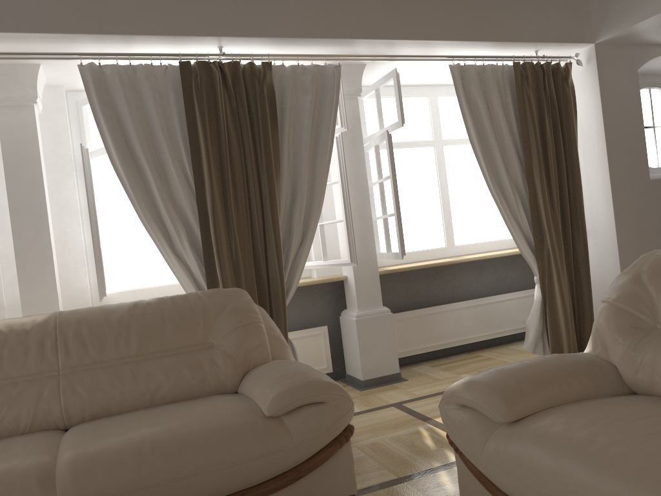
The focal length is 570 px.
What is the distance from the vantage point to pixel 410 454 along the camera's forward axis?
2760 mm

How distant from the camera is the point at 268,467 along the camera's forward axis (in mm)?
2047

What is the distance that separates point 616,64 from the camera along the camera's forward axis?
4366 millimetres

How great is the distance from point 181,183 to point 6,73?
119cm

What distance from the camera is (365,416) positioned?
3431 millimetres

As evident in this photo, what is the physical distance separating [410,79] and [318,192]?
64.0 inches

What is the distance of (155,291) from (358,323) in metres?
1.46

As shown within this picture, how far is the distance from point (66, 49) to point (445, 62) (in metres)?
2.62

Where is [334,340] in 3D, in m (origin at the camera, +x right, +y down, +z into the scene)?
(0.03, 0.72, 4.42)

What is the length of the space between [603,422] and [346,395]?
93 centimetres

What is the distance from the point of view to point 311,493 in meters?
2.15

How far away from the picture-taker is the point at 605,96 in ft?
14.2

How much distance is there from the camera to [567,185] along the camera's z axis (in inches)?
170

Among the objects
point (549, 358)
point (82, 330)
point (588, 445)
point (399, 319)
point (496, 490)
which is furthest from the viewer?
point (399, 319)

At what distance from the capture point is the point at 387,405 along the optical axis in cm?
358

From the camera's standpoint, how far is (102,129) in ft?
10.5

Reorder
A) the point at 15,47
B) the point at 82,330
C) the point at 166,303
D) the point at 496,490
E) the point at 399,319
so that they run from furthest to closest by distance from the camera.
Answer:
1. the point at 399,319
2. the point at 15,47
3. the point at 166,303
4. the point at 82,330
5. the point at 496,490

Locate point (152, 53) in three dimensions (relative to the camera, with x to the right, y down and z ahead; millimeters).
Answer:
(-1008, -1099, 3232)

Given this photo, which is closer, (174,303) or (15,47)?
(174,303)

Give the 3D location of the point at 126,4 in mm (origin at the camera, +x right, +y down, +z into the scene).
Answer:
(-1103, -1312, 3091)

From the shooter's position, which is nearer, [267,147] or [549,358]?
[549,358]

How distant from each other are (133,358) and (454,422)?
1386 millimetres

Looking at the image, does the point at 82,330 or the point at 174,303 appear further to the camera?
the point at 174,303
